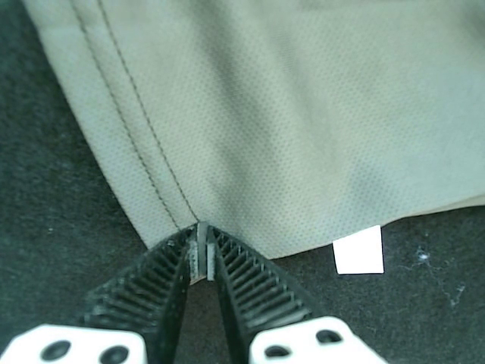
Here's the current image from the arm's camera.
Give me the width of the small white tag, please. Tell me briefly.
Side to side, the width of the small white tag is about 2.1 cm.

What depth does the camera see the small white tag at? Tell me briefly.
From where the picture was taken, the small white tag is about 15.4 cm away.

